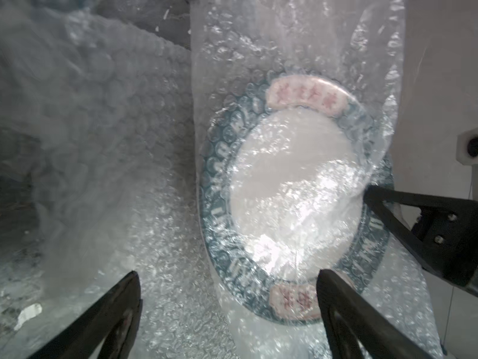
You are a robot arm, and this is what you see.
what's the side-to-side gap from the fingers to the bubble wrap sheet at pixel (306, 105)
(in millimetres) right 61 mm
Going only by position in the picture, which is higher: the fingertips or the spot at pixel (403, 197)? the spot at pixel (403, 197)
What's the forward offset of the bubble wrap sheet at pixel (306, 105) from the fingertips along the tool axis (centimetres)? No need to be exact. 11 cm
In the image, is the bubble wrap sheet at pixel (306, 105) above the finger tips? yes
